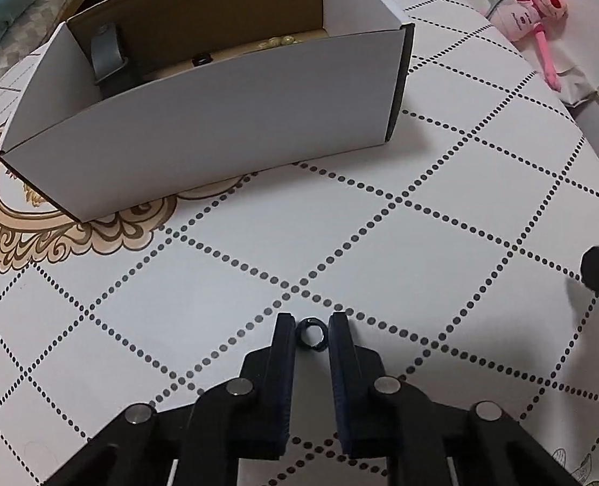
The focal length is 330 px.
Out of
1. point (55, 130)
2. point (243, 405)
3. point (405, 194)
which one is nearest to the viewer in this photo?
point (243, 405)

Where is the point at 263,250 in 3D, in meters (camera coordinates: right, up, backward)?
(-0.016, -0.003, -0.145)

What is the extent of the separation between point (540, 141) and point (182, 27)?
0.788 ft

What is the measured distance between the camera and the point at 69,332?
13.6cm

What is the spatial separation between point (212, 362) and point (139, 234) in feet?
0.243

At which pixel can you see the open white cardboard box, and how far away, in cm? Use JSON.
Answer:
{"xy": [210, 124], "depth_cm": 12.2}

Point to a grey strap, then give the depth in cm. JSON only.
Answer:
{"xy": [108, 51], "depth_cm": 14.0}

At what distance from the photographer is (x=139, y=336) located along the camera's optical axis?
13.4 centimetres

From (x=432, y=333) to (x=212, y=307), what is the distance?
0.307 feet

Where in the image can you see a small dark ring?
[311,336]

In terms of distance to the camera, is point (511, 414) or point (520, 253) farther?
point (520, 253)

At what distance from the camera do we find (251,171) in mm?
159

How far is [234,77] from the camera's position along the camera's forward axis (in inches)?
4.06

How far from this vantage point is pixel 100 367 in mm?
129

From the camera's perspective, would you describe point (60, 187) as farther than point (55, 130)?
Yes

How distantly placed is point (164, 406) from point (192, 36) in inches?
8.62

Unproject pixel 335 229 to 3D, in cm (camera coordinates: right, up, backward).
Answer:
(1.6, 0.6, -14.6)

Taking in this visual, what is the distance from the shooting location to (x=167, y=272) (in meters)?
0.145

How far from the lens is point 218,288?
14.0 centimetres

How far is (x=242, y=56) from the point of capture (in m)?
0.095
